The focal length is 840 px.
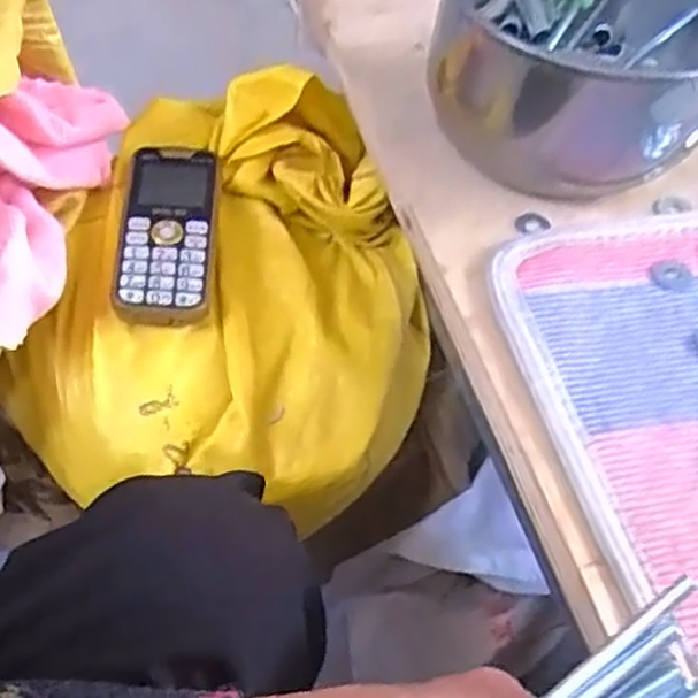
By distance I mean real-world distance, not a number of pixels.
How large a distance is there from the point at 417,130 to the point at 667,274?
0.555 ft

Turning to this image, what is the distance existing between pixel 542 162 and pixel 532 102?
0.032 m

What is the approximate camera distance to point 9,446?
0.529m

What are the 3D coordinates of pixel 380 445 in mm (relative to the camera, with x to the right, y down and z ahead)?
(15, 59, 508)

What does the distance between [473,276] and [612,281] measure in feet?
0.227

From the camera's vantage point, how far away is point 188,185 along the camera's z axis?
522 millimetres

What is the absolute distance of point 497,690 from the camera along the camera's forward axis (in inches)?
11.81

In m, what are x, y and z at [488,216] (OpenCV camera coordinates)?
(0.070, -0.069, 0.491)

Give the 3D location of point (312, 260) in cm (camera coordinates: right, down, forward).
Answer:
(-2.8, -5.6, 56.6)

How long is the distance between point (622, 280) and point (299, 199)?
200 mm

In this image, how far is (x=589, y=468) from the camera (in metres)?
0.391

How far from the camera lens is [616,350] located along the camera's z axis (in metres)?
0.438

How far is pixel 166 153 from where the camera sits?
21.23 inches

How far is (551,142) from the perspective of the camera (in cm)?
48.3

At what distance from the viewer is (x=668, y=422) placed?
41.4cm

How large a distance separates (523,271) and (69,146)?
282 mm

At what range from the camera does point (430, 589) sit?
2.031 ft

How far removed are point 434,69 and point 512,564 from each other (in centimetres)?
29.6

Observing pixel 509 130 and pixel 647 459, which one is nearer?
pixel 647 459
